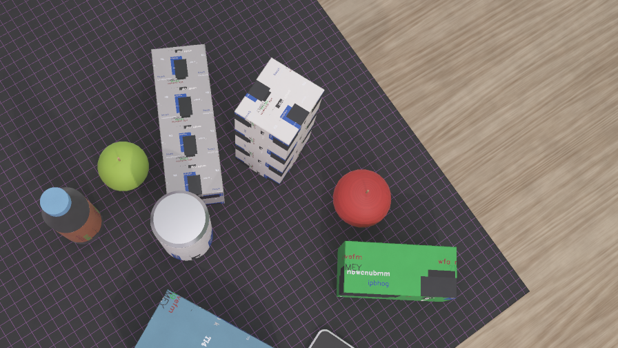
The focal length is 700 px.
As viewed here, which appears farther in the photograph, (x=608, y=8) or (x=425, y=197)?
(x=608, y=8)

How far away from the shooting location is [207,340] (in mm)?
823

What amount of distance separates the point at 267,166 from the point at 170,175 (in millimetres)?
120

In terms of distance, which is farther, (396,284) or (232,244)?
(232,244)

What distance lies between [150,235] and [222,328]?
0.166m

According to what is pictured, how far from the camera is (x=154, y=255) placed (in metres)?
0.902

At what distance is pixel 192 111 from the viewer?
0.880 m

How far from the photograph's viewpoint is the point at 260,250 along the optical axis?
91.7 centimetres

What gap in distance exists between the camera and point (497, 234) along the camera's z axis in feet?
5.571

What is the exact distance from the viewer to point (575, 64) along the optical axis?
182.9 centimetres

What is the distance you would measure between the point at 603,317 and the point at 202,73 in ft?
4.046

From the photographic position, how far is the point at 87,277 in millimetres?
888

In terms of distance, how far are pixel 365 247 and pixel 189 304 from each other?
221 millimetres

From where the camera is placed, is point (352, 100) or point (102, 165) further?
point (352, 100)

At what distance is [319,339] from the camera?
2.913 feet

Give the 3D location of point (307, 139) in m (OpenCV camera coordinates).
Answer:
(-0.002, -0.046, 0.926)

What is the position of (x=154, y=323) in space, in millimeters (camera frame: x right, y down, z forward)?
(-181, 174, 821)
